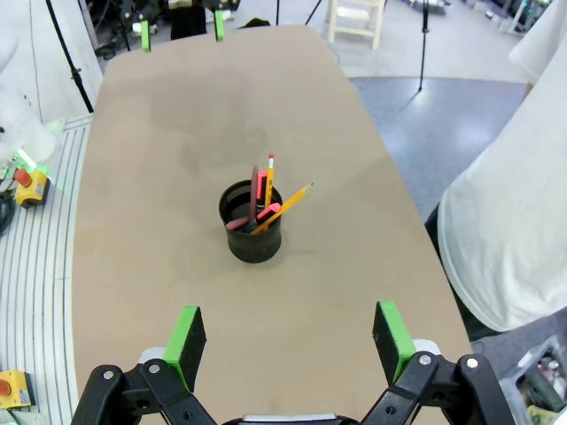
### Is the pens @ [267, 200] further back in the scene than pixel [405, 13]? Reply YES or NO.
NO

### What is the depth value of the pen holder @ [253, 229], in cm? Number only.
42.9

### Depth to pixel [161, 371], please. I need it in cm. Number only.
9.4

